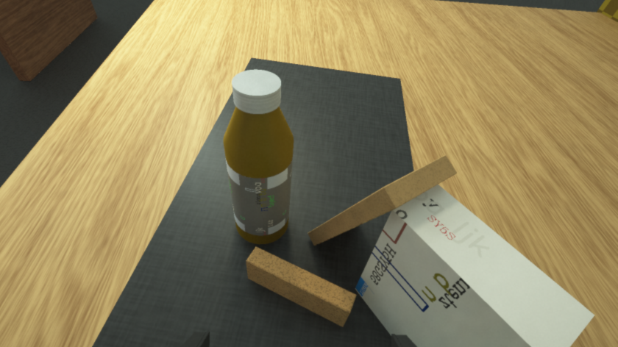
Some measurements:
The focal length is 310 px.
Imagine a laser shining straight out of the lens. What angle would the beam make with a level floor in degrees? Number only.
46
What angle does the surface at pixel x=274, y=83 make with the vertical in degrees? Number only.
90
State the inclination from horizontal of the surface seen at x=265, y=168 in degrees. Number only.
90
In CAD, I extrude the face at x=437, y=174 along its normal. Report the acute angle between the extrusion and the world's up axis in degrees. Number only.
25
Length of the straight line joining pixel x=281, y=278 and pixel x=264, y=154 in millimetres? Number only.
95
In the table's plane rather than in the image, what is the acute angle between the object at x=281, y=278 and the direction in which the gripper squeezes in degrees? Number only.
25
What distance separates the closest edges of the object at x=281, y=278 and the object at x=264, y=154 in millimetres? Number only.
20
